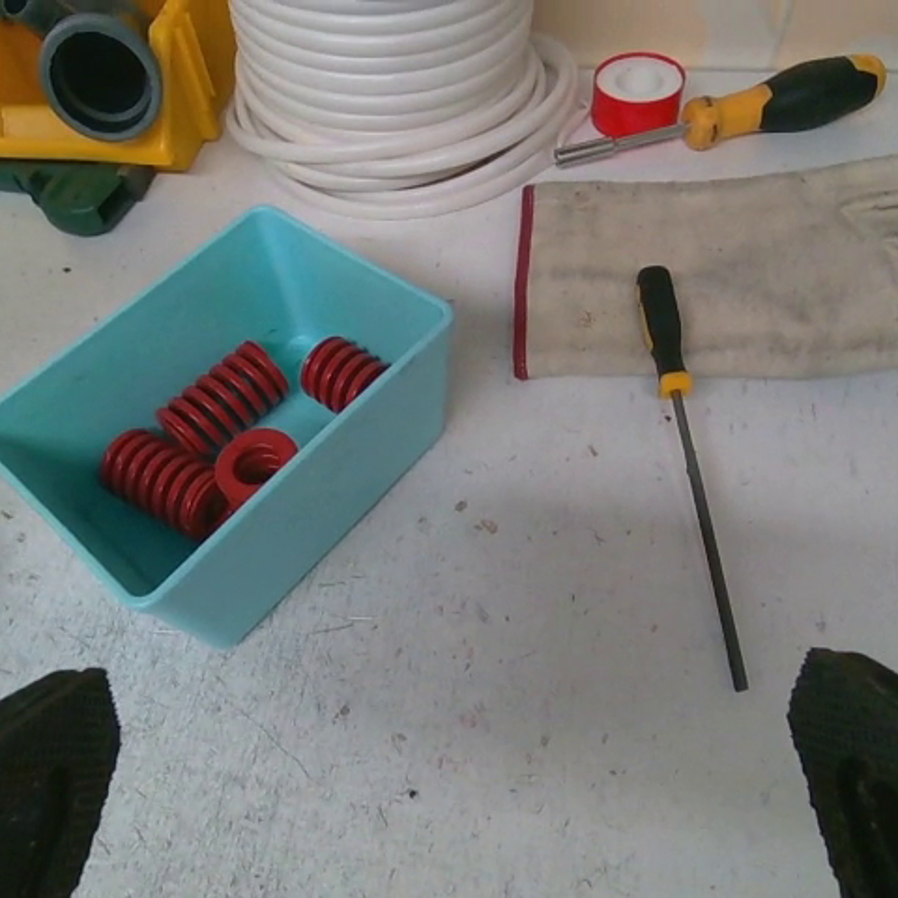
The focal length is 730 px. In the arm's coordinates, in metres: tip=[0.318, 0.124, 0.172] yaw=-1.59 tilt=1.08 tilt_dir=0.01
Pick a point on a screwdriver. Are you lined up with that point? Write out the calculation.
Screwdriver: at (809, 94)
Going straight down, the gripper lands at: (476, 844)
Offset right in the image ≈ 0.186 m
Offset up in the image ≈ 0.347 m
Image right, in the arm's axes = (cos(yaw), sin(yaw)) = (cos(-1.59), sin(-1.59)) = (-0.019, -1.000)
Image up, in the arm's axes = (-sin(yaw), cos(yaw)) = (1.000, -0.019)
Move = offset right × image right + offset up × image up = 0.186 × (-0.019, -1.000) + 0.347 × (1.000, -0.019) = (0.343, -0.193) m
New position = tip + move = (0.318, 0.124) + (0.343, -0.193) = (0.661, -0.069) m
Length of the move = √(0.343² + (-0.193)²) = 0.394 m
Lined up (within 0.02 m)? 0.394 ≥ 0.02, so no
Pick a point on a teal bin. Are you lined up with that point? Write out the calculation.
Teal bin: at (274, 285)
Going straight down, the gripper lands at: (476, 844)
Offset right in the image ≈ -0.084 m
Offset up in the image ≈ 0.215 m
Image right, in the arm's axes = (cos(yaw), sin(yaw)) = (cos(-1.59), sin(-1.59)) = (-0.019, -1.000)
Image up, in the arm's axes = (-sin(yaw), cos(yaw)) = (1.000, -0.019)
Move = offset right × image right + offset up × image up = -0.084 × (-0.019, -1.000) + 0.215 × (1.000, -0.019) = (0.217, 0.080) m
New position = tip + move = (0.318, 0.124) + (0.217, 0.080) = (0.535, 0.204) m
Length of the move = √(0.217² + 0.080²) = 0.231 m
Lined up (within 0.02 m)? 0.231 ≥ 0.02, so no
